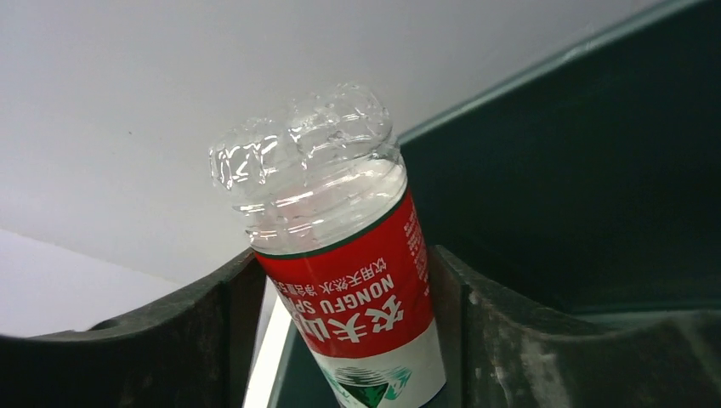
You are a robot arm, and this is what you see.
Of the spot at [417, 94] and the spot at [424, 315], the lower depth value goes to the spot at [424, 315].
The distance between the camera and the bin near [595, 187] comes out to 0.251 m.
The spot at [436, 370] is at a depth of 0.143 m.
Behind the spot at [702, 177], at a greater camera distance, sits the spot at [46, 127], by 0.191 m.
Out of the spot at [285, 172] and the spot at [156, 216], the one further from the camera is the spot at [156, 216].
